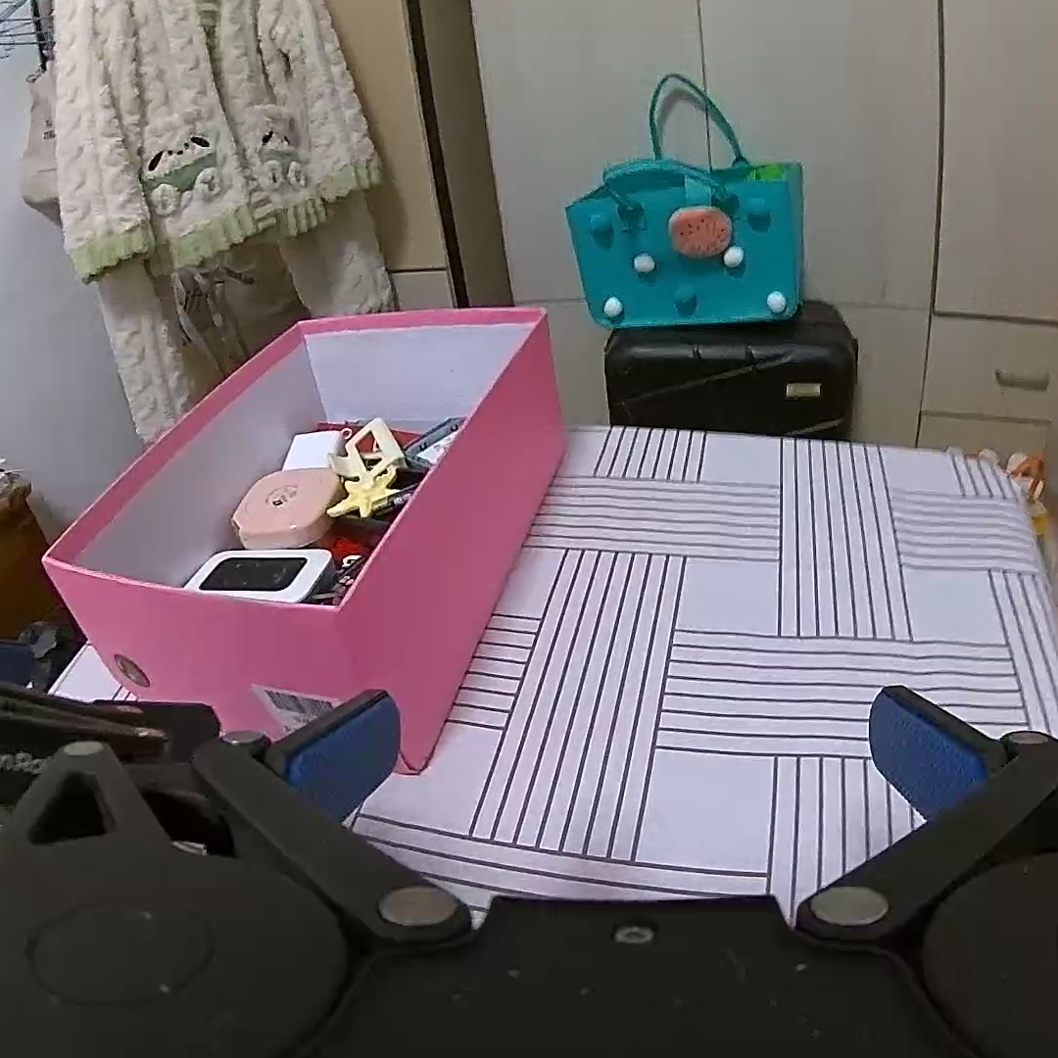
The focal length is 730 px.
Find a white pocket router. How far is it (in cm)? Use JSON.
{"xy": [261, 578], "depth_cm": 39.4}
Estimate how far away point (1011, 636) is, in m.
0.356
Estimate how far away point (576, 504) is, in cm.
47.5
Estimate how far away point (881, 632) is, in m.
0.368
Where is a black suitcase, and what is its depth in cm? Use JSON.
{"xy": [731, 372], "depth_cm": 97.5}
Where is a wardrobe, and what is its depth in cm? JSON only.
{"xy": [799, 49], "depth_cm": 87.2}
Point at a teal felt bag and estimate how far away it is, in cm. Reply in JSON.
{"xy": [692, 245], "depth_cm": 89.8}
